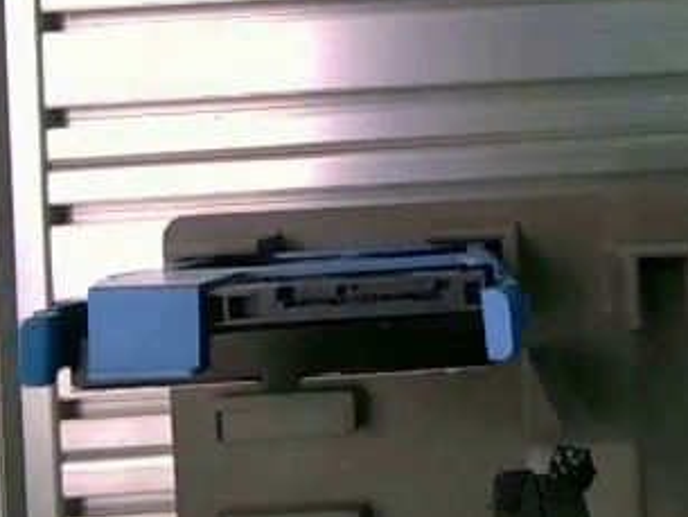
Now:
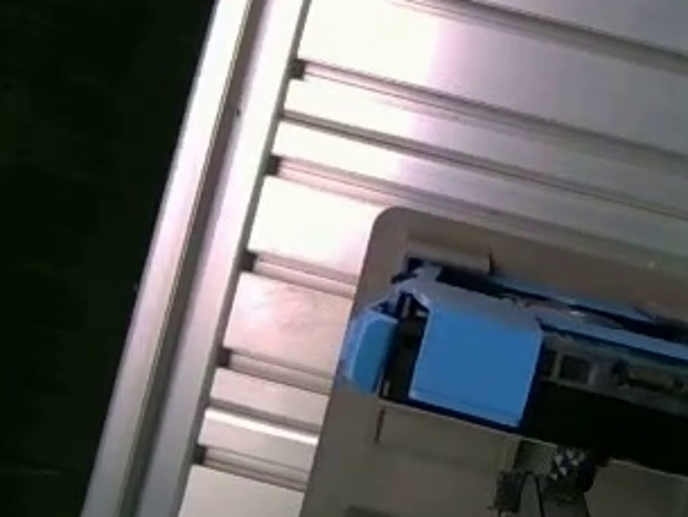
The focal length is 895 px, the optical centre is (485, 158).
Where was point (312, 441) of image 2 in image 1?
[169, 460]
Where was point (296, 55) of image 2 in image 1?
[45, 104]
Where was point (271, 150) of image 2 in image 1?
[49, 200]
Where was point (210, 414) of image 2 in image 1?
[68, 466]
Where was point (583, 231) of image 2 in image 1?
[364, 185]
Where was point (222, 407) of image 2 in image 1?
[77, 456]
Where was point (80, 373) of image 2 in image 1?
hidden
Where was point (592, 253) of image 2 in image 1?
[377, 203]
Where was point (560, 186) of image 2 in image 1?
[330, 149]
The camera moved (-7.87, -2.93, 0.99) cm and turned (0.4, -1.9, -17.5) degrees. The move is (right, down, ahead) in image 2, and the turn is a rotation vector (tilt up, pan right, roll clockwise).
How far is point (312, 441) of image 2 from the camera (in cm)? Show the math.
Match in image 1: (169, 460)
Lens distortion: small
Corrected for the turn = (169, 460) rotated by (-0.4, 1.9, 17.5) degrees = (125, 360)
Disparity in x = 125 − 312 = -187 px
Pixels from centre = 125 − 485 = -360 px
Depth = (focal length × move right − pixels from centre × move ahead) ÷ disparity = (895 × (-7.87) − (-360) × 0.99) ÷ (-187) = (-7043.65 − (-356.4)) ÷ (-187) = -6687.25 ÷ (-187) = 35.8 cm
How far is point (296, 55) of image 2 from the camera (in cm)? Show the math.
Match in image 1: (45, 104)
Lens distortion: small
Corrected for the turn = (45, 104) rotated by (-0.4, 1.9, 17.5) degrees = (116, -12)
Disparity in x = 116 − 296 = -180 px
Pixels from centre = 116 − 485 = -369 px
Depth = (focal length × move right − pixels from centre × move ahead) ÷ disparity = (895 × (-7.87) − (-369) × 0.99) ÷ (-180) = (-7043.65 − (-365.31)) ÷ (-180) = -6678.34 ÷ (-180) = 37.1 cm
